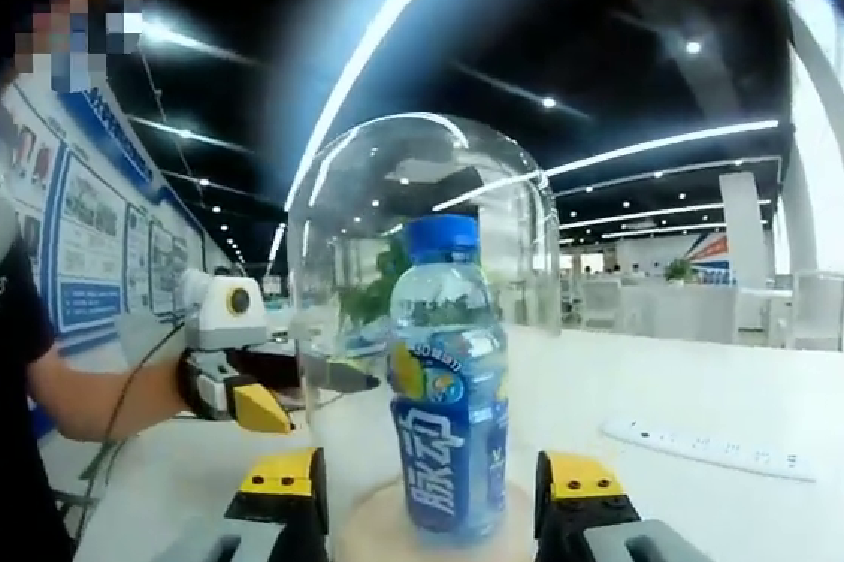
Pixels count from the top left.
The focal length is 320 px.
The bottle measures 6.1cm across.
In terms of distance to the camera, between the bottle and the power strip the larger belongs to the power strip.
